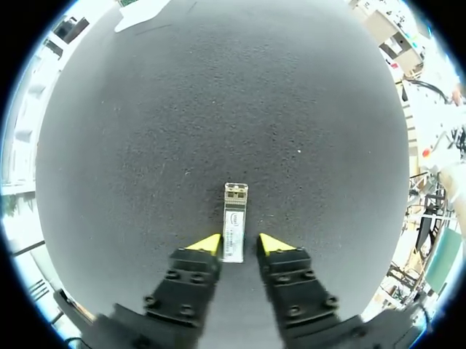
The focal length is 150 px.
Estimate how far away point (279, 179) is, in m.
0.105
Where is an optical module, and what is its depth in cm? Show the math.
Location: (234, 214)
Opposite edges: (223, 222), (244, 223)
Apparent size = sqrt((244 - 223)**2 + (223 - 222)**2) = 21 px
Actual size ~ 1.4 cm
Distance = focal length * actual size / apparent size = 150 * 1.4 / 21 = 10.0 cm
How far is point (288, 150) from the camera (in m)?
0.105
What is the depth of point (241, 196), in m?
0.096
